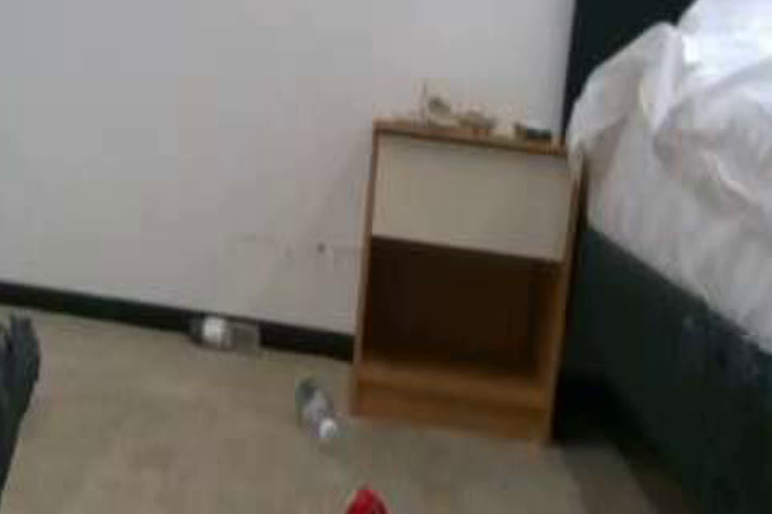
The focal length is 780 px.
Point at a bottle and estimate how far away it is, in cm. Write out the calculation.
Location: (313, 406)
Edges: (305, 378), (325, 441)
Size in the image = √((325 - 305)² + (441 - 378)²) = 66 px
Real size ≈ 12.6 cm
Depth = focal length · real size / size in the image = 780 · 12.6 / 66 = 148.9 cm
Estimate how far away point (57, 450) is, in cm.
128.0
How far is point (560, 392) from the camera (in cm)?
156.7
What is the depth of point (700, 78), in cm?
93.7
